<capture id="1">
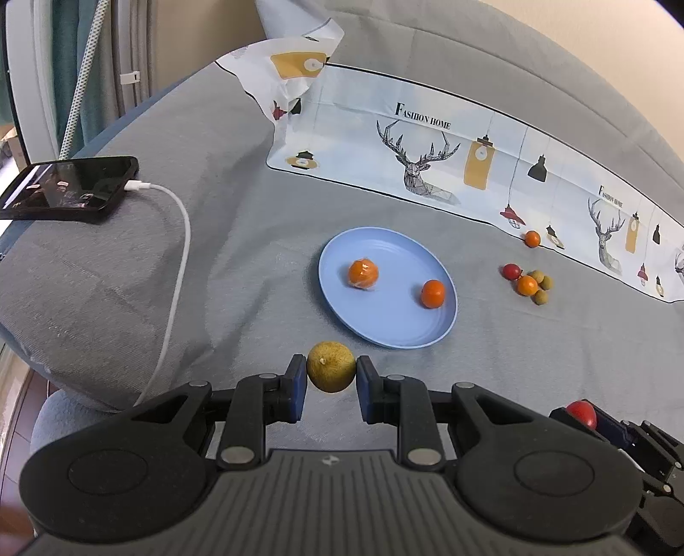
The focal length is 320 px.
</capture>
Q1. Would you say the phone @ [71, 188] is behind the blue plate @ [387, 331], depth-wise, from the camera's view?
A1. no

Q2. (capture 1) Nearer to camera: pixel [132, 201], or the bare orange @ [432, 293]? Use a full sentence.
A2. Of the bare orange @ [432, 293] and pixel [132, 201], the one nearer the lens is pixel [132, 201].

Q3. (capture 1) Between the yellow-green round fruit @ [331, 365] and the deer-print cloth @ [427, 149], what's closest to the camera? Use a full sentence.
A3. In the depth comparison of the yellow-green round fruit @ [331, 365] and the deer-print cloth @ [427, 149], the closer one is the yellow-green round fruit.

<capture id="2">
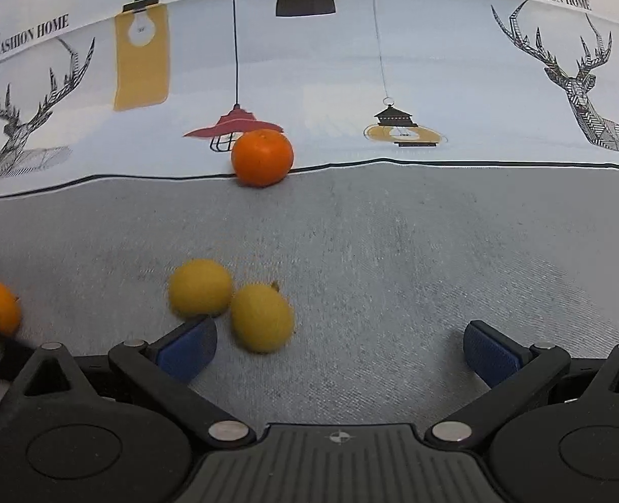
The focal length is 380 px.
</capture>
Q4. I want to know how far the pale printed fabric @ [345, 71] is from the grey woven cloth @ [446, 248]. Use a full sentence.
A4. The straight-line distance between the pale printed fabric @ [345, 71] and the grey woven cloth @ [446, 248] is 22.0 centimeters.

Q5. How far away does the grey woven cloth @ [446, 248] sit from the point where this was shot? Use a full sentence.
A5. In this image, the depth of the grey woven cloth @ [446, 248] is roughly 18.5 centimeters.

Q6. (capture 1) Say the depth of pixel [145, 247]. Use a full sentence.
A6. The camera is separated from pixel [145, 247] by 22.5 centimeters.

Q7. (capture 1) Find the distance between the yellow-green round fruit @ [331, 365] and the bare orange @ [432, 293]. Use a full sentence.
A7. Measured point to point, the yellow-green round fruit @ [331, 365] and the bare orange @ [432, 293] are 31.0 centimeters apart.

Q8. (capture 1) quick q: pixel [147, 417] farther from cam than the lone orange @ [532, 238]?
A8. no

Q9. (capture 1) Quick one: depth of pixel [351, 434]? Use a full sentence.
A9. Pixel [351, 434] has a depth from the camera of 29.7 centimeters.

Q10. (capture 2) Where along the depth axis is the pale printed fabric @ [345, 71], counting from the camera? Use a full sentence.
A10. The distance from the camera to the pale printed fabric @ [345, 71] is 32.4 centimeters.

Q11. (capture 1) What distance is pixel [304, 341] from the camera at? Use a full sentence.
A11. The picture puts pixel [304, 341] at a depth of 35.2 centimeters.

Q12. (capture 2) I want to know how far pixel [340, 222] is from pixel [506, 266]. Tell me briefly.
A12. Straight-line distance, pixel [340, 222] to pixel [506, 266]: 9.1 centimeters.

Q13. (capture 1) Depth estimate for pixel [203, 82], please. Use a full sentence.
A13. The z-distance from the camera to pixel [203, 82] is 35.4 centimeters.

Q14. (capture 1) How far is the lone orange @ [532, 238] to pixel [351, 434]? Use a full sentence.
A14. The vector from the lone orange @ [532, 238] to pixel [351, 434] has a length of 55.0 centimeters.

